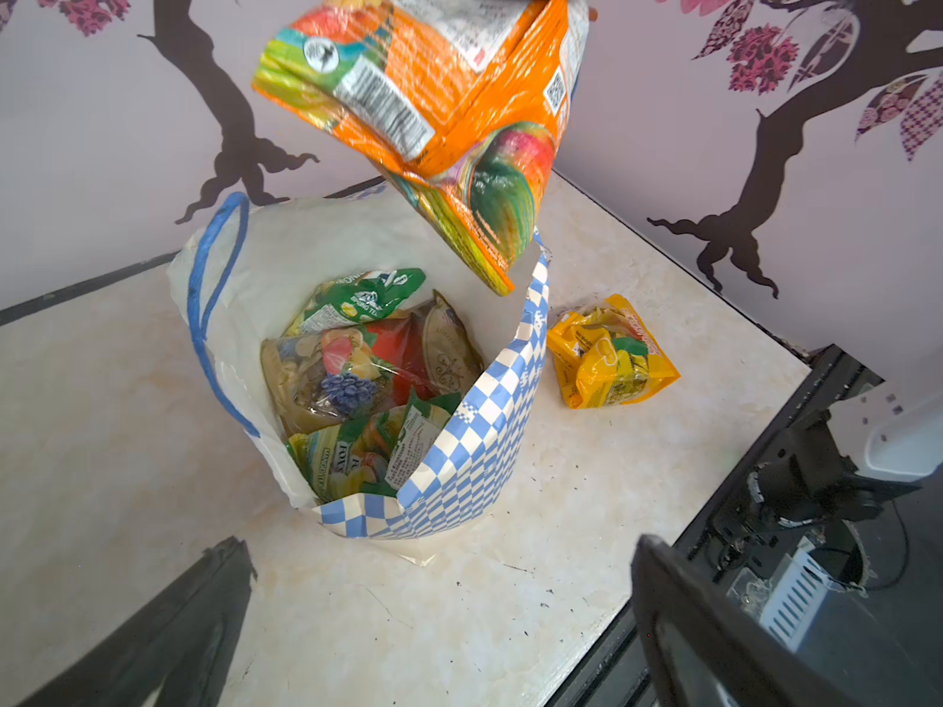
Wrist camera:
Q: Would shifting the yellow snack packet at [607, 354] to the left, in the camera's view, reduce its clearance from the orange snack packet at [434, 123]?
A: Yes.
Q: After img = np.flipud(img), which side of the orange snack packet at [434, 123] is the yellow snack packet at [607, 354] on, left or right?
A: Right.
